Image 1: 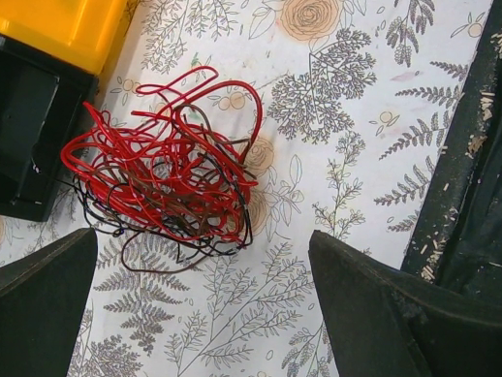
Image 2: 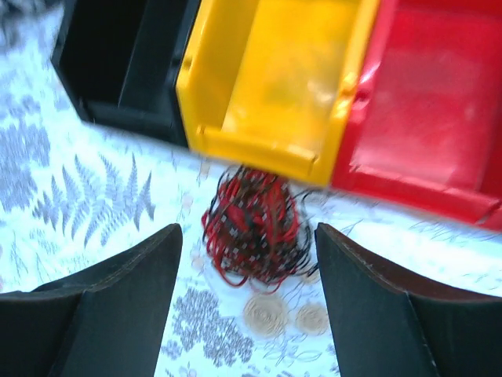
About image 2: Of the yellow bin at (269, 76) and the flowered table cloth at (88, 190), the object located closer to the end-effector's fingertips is the yellow bin.
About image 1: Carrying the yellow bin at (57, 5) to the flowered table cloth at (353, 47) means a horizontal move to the right in the frame.
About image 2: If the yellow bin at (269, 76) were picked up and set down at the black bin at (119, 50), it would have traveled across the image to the left.
